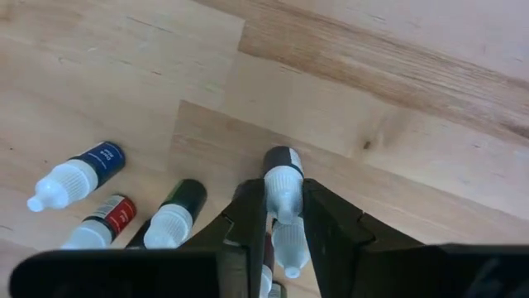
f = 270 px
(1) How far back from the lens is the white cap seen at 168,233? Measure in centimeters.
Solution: roughly 11.3 centimeters
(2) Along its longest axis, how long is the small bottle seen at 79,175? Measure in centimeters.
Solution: roughly 4.8 centimeters
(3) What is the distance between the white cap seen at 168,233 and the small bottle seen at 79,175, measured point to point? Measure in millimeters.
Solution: roughly 46 millimeters
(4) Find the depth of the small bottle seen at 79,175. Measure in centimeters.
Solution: roughly 11.6 centimeters
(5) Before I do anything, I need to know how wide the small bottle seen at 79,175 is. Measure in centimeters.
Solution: roughly 1.8 centimeters
